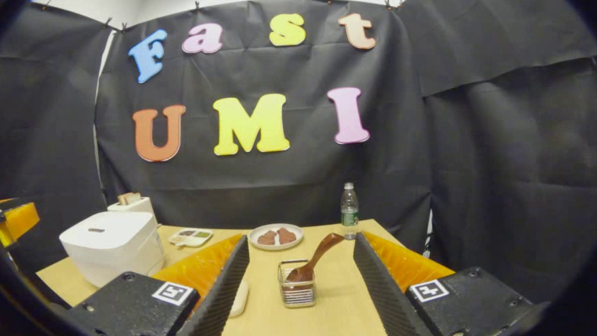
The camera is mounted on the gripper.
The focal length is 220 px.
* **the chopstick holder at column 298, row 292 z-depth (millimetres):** 399
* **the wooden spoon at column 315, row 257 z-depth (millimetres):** 418
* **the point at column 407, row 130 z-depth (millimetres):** 997
